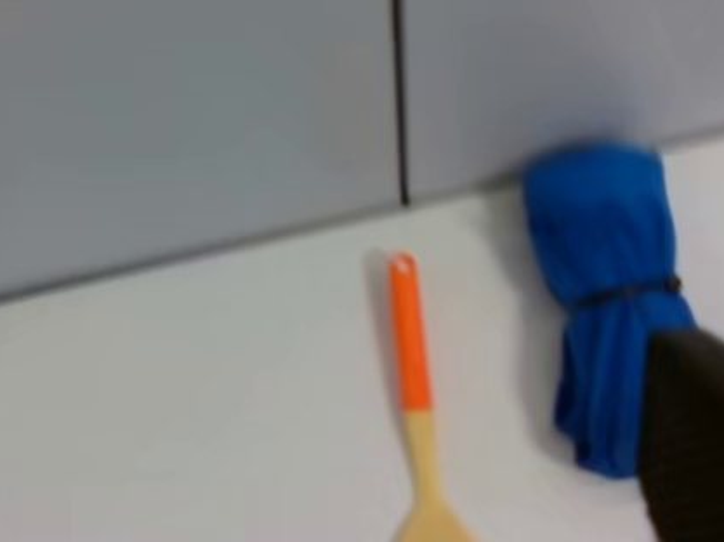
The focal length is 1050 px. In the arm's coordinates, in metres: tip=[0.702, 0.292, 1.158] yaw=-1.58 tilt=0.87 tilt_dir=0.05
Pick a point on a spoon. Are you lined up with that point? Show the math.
Spoon: pixel (410, 353)
Going straight down, the gripper lands: below the image
Error right in the image ≈ 0.046 m
Error up in the image ≈ 0.103 m
Image right, in the arm's axes = (cos(yaw), sin(yaw)) = (cos(-1.58), sin(-1.58)) = (-0.009, -1.000)
Image up, in the arm's axes = (-sin(yaw), cos(yaw)) = (1.000, -0.009)
Move = error right · image right + error up · image up = 0.046 · (-0.009, -1.000) + 0.103 · (1.000, -0.009) = (0.103, -0.047) m
Target = tip + move = (0.702, 0.292) + (0.103, -0.047) = (0.805, 0.245) m
Length of the move = √(0.103² + (-0.047)²) = 0.113 m
Lined up (within 0.02 m)? 0.113 ≥ 0.02, so no
